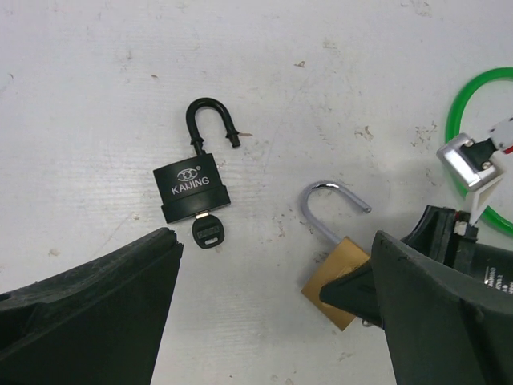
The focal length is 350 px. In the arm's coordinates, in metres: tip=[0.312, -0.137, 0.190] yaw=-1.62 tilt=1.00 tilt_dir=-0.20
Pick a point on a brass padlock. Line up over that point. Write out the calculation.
Brass padlock: at (349, 257)
Where the gripper would land: (235, 233)
Offset right in the picture ≈ 0.094 m
Offset up in the picture ≈ -0.019 m
Picture right, in the arm's axes = (cos(yaw), sin(yaw)) = (cos(-1.62), sin(-1.62)) = (-0.049, -0.999)
Picture up, in the arm's axes = (-sin(yaw), cos(yaw)) = (0.999, -0.049)
Move = offset right * picture right + offset up * picture up = 0.094 * (-0.049, -0.999) + (-0.019) * (0.999, -0.049) = (-0.024, -0.093) m
Goal = tip + move = (0.312, -0.137) + (-0.024, -0.093) = (0.288, -0.230) m
Length of the move = sqrt((-0.024)^2 + (-0.093)^2) = 0.096 m
Already lined up (within 0.02 m)? 0.096 >= 0.02, so no
